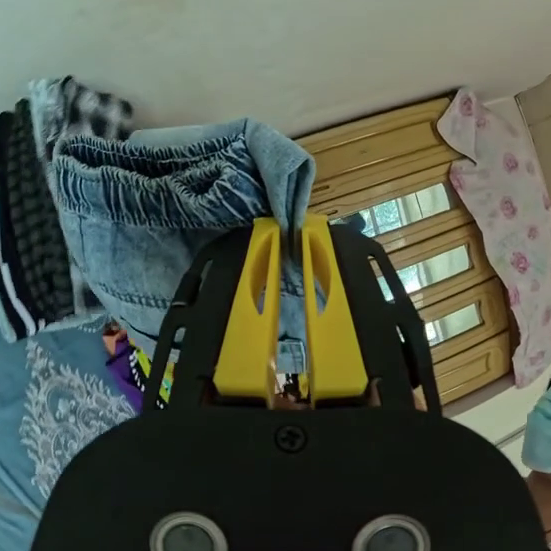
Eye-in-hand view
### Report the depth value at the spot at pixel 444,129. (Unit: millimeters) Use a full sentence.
The spot at pixel 444,129 has a depth from the camera of 1617 millimeters.

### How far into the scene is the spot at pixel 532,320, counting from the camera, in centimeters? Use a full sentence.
The distance between the lens and the spot at pixel 532,320 is 168.5 centimeters.

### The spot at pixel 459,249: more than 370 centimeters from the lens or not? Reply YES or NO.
NO

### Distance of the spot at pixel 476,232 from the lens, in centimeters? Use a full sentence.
The spot at pixel 476,232 lies at roughly 180.0 centimeters from the camera.

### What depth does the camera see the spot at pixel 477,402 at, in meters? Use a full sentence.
The estimated depth of the spot at pixel 477,402 from the camera is 1.972 meters.

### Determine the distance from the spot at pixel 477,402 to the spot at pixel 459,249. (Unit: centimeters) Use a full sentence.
The vector from the spot at pixel 477,402 to the spot at pixel 459,249 has a length of 138.5 centimeters.

